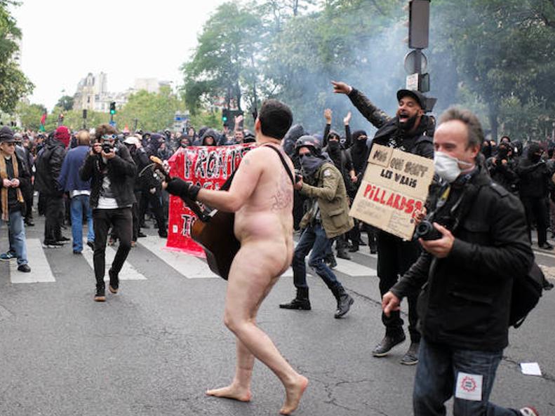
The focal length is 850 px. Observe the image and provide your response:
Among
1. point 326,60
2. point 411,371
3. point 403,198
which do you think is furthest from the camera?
point 326,60

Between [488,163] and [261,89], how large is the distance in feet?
155

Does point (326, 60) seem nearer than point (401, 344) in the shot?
No

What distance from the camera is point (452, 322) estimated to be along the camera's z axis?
12.5ft

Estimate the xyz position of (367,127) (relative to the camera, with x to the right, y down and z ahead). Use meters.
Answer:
(5.34, -4.82, 50.90)

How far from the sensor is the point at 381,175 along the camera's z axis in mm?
5044

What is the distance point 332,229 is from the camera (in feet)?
27.6

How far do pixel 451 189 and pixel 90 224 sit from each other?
10071mm

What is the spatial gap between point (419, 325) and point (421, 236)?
570 mm

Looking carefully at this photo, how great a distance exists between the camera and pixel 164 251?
45.6ft

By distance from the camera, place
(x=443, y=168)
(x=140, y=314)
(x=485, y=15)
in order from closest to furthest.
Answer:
(x=443, y=168) → (x=140, y=314) → (x=485, y=15)

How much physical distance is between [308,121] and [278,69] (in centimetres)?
366

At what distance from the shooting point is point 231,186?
4988 mm

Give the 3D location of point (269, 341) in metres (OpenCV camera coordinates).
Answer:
(-0.05, 0.81, 5.14)

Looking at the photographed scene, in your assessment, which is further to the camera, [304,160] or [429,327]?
[304,160]

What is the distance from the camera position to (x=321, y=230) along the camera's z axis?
28.9 ft

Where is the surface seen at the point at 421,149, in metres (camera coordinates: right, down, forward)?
(1.06, -0.43, 6.30)

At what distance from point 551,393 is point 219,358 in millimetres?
2459

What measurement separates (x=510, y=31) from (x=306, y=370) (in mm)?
32765

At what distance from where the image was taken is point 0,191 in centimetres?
1118

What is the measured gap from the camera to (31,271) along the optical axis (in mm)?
11319

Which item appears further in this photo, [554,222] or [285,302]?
[554,222]

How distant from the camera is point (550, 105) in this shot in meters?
39.5
